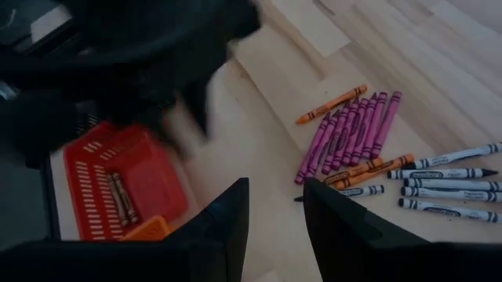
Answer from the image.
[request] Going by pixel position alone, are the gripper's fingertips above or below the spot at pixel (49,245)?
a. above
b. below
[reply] a. above
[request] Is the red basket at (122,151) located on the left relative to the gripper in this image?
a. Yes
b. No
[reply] a. Yes
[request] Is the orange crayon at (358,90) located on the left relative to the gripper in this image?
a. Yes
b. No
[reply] b. No
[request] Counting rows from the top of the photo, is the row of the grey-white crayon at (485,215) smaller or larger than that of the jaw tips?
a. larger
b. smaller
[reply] a. larger
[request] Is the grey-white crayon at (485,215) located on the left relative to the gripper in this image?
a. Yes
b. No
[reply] b. No
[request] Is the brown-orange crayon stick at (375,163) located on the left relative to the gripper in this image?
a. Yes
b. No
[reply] b. No
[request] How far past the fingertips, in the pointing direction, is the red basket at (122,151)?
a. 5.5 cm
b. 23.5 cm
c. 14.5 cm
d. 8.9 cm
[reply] b. 23.5 cm
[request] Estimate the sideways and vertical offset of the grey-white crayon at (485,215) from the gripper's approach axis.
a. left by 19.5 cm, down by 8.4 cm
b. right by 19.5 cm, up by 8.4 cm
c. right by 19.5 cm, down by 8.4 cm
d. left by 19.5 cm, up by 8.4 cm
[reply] c. right by 19.5 cm, down by 8.4 cm
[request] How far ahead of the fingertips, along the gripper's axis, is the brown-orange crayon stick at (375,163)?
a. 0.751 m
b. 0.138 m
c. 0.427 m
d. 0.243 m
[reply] b. 0.138 m
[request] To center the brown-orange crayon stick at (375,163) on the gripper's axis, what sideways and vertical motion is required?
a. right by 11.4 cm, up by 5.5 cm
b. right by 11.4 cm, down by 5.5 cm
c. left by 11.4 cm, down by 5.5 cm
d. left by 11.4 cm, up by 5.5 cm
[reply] b. right by 11.4 cm, down by 5.5 cm
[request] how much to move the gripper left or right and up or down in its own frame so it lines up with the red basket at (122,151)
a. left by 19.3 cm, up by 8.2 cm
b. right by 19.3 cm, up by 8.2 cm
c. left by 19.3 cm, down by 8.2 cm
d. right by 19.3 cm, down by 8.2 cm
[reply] c. left by 19.3 cm, down by 8.2 cm
